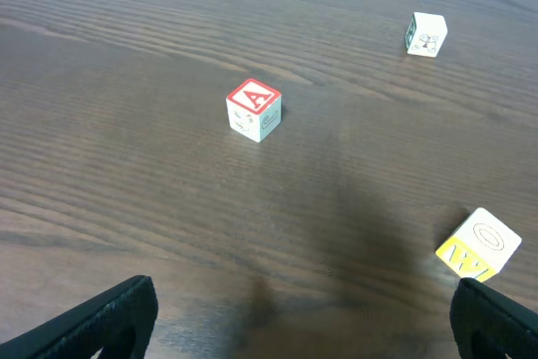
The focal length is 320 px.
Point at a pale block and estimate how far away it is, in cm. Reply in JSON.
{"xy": [425, 34], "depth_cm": 31.0}
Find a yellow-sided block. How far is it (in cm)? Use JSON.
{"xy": [463, 260], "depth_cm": 19.2}
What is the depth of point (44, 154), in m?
0.23
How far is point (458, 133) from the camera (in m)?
0.27
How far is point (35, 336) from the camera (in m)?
0.06
